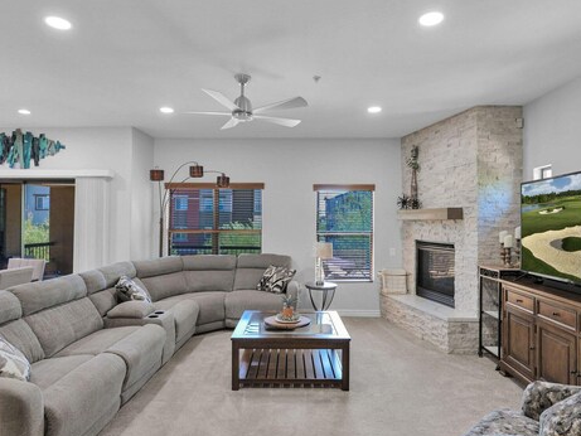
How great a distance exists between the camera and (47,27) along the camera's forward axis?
2.76 metres

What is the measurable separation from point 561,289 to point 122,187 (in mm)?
5386

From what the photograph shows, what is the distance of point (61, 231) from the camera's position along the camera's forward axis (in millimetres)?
5804

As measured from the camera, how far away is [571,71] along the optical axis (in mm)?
3462

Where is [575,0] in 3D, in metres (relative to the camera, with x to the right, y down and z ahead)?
(1.74, -1.33, 2.36)

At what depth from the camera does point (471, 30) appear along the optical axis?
2739 mm

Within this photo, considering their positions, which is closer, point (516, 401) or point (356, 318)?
point (516, 401)

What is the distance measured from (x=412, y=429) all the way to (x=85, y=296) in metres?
3.22

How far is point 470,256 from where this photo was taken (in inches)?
185

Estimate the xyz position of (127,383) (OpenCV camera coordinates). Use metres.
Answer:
(-1.28, 1.30, 3.06)

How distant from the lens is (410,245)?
19.9 feet

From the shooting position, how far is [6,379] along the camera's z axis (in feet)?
7.00

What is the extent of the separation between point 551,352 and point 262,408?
7.82ft

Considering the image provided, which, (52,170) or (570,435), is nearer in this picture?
(570,435)

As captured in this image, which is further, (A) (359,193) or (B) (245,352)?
(A) (359,193)

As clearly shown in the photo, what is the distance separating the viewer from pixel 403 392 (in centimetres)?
343

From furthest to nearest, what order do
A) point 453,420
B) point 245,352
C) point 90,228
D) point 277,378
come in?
point 90,228 > point 245,352 > point 277,378 > point 453,420

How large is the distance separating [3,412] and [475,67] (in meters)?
4.11

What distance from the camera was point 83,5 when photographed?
8.11 ft

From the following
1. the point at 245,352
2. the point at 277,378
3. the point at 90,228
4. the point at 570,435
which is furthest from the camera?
the point at 90,228

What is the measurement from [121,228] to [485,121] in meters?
5.03

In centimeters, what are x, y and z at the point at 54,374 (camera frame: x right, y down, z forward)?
(-158, 105, 261)

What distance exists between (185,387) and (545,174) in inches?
168
